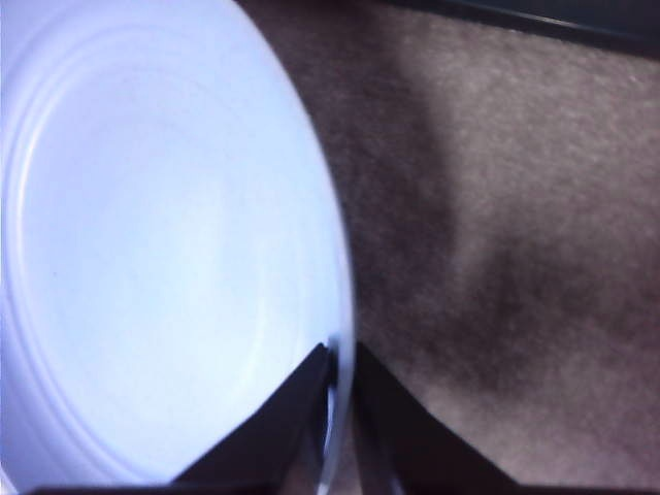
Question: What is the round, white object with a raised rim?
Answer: A white plate

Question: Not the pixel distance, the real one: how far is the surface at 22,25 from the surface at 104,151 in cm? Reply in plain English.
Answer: approx 5.0 cm

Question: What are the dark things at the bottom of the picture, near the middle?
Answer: The gripper's fingers

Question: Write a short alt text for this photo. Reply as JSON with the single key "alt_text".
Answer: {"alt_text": "A robot gripper holding a white plate by its edge above a brownish-grey surface"}

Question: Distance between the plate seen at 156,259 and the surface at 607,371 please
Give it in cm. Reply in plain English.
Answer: Roughly 14.7 cm in a straight line.

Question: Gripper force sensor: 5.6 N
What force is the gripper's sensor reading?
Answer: The gripper's force sensor reads 5.6 N.

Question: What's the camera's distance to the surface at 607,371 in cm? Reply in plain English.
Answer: Somewhere near 10.5 cm.

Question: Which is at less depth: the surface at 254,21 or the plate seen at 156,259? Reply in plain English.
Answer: It's the surface at 254,21.

